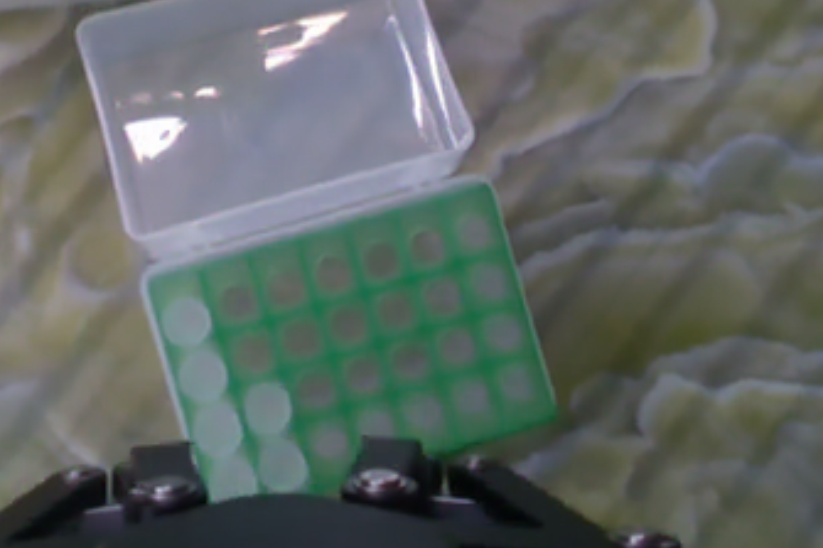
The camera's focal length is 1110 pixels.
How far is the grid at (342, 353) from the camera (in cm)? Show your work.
Actual size ≈ 12.1 cm
Edges: (177, 401), (524, 301)
Size in pixels = sqrt((524 - 177)^2 + (401 - 301)^2) = 361 px
Distance = focal length * actual size / size in pixels = 1110 * 12.1 / 361 = 37.2 cm
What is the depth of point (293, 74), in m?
0.497
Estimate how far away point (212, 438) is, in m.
0.363
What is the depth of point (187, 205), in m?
0.495
